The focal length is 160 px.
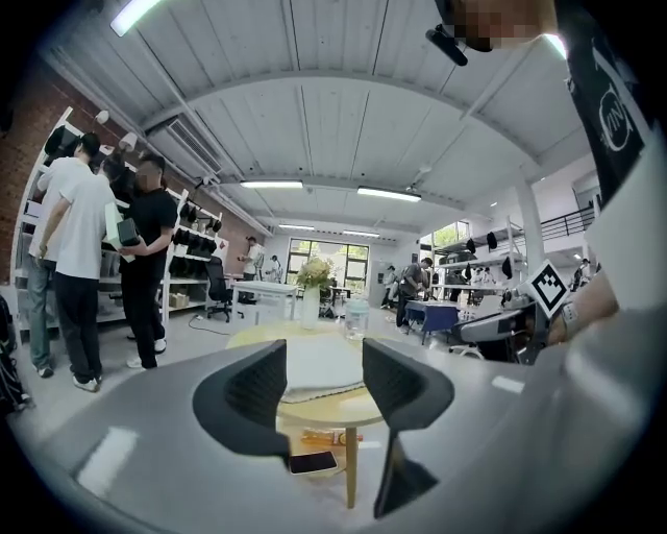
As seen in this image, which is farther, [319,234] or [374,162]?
[319,234]

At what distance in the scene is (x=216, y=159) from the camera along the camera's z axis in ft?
7.345

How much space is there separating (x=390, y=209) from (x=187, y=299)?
15.717ft

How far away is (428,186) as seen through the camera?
8.657ft

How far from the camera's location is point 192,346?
1322 mm

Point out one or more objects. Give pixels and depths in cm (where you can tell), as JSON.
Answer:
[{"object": "table", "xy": [312, 408], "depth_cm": 19.6}, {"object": "phone", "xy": [312, 461]}, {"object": "bag", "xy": [319, 365], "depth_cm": 31.1}]

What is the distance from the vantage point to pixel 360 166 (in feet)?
8.044

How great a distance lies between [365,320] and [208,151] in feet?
10.781

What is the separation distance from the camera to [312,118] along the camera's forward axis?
5.215 ft

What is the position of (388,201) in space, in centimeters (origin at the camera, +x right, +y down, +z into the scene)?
(143.8, -149.7, 349.6)

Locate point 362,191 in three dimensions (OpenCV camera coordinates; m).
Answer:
(0.597, -1.283, 2.594)

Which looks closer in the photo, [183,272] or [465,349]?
[465,349]

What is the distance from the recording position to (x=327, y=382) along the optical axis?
0.251m

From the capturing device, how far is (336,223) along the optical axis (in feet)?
15.536

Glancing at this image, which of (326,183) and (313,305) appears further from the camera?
(326,183)

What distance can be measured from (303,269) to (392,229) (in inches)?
183.73

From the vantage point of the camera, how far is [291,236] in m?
4.947

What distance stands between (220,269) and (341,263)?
3348mm
